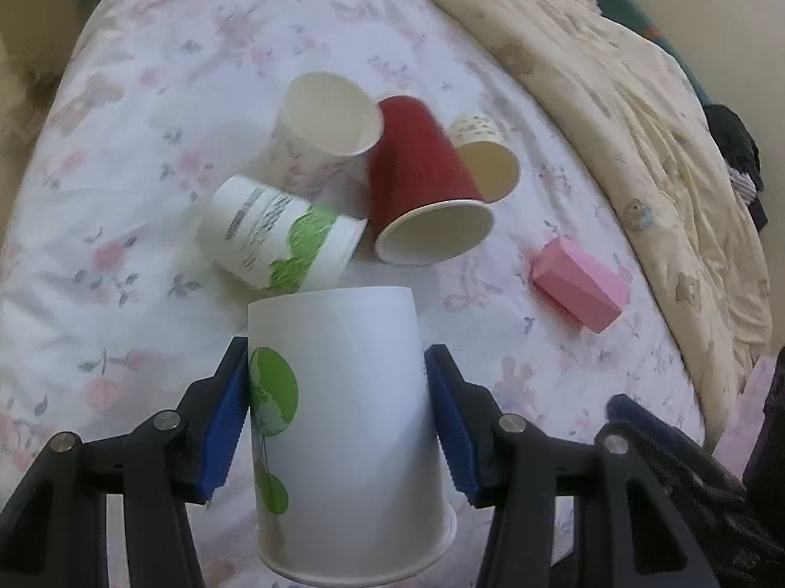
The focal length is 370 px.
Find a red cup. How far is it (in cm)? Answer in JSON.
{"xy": [428, 210], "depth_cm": 22.5}
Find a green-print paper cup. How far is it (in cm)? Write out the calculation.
Pixel: (280, 243)
Edges: (258, 290), (294, 195)
Size in pixels = sqrt((294 - 258)^2 + (290 - 195)^2) = 102 px
Actual size ≈ 5.6 cm
Depth = focal length * actual size / size in pixels = 370 * 5.6 / 102 = 20.3 cm
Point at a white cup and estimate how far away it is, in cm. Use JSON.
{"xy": [351, 504], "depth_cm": 7.9}
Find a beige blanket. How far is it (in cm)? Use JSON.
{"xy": [620, 98], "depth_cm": 49.9}
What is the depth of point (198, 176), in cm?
24.4
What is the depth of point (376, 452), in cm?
8.3
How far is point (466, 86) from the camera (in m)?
0.424
